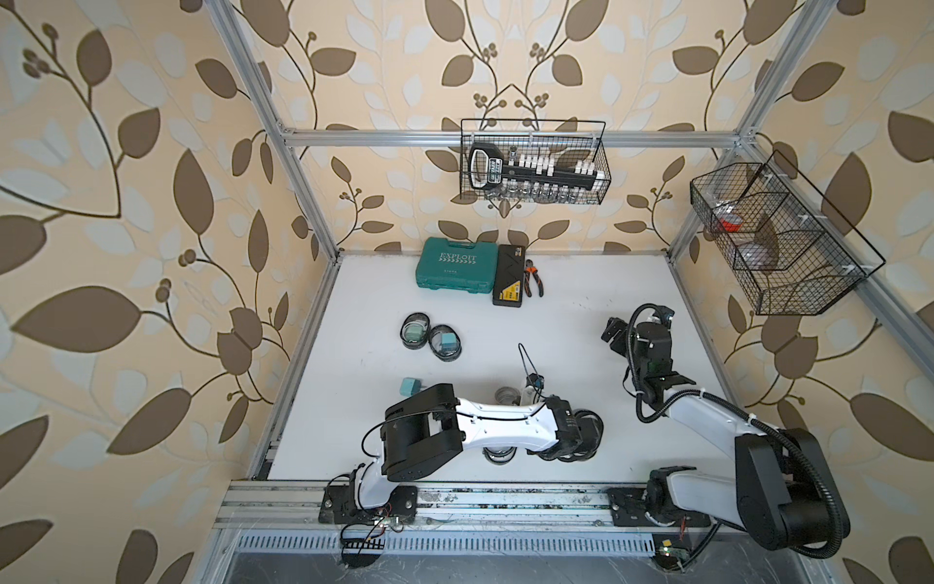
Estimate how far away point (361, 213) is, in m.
1.147
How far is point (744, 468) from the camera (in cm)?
44.6
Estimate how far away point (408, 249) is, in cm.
123.6
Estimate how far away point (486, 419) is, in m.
0.502
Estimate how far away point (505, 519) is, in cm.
74.5
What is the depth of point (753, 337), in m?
0.921
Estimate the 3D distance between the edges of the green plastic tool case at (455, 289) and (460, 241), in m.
0.196
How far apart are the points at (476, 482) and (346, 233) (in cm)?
87.1
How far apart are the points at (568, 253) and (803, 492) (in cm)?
90.4
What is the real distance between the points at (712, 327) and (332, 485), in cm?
110.8
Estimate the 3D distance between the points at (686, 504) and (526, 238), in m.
0.843
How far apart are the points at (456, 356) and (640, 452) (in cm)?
49.4
